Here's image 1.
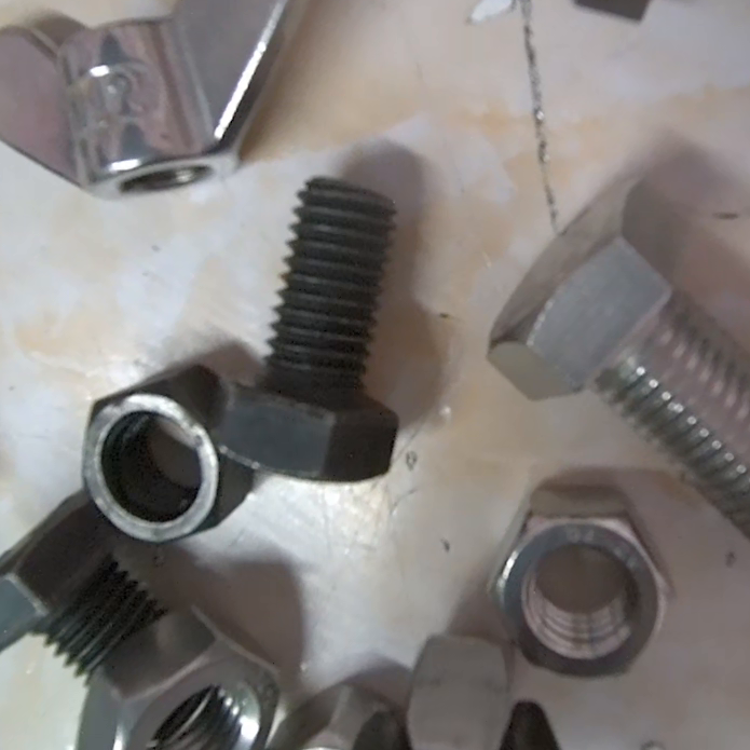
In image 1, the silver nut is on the right.
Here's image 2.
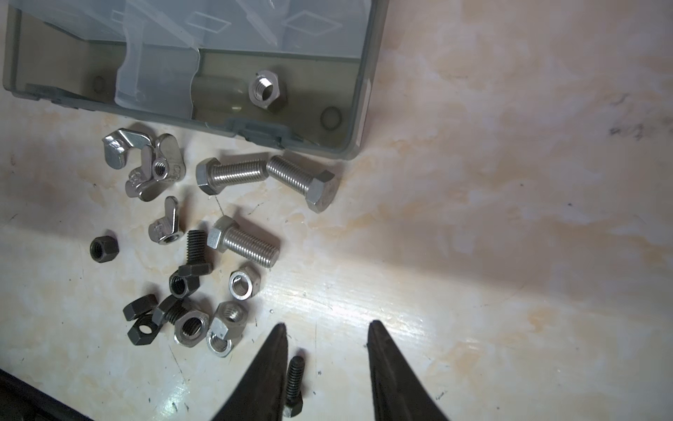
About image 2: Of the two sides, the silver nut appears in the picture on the left.
